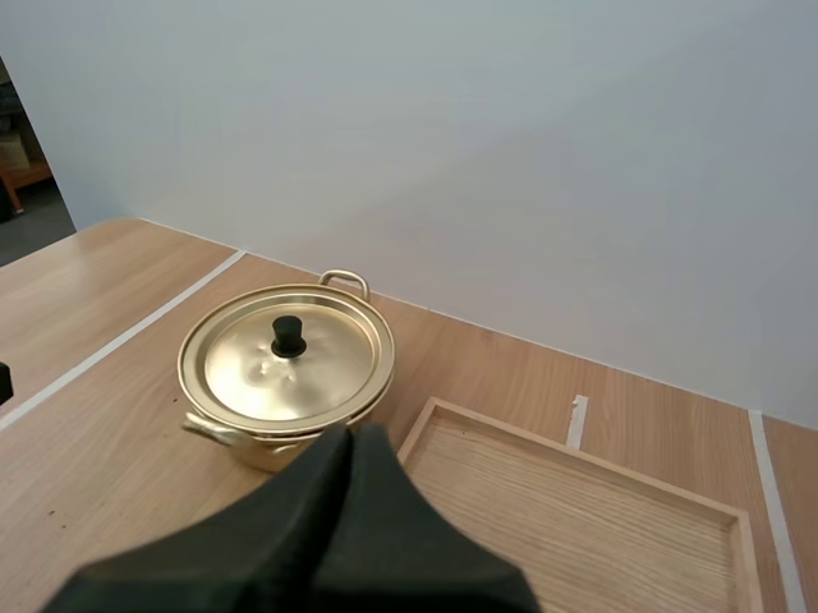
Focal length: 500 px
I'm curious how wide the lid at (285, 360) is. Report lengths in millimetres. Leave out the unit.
167
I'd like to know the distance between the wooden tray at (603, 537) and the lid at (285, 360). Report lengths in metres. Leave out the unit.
0.272
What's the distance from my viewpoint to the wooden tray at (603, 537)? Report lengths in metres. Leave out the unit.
0.362
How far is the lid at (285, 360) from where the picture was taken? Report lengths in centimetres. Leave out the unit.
38.5
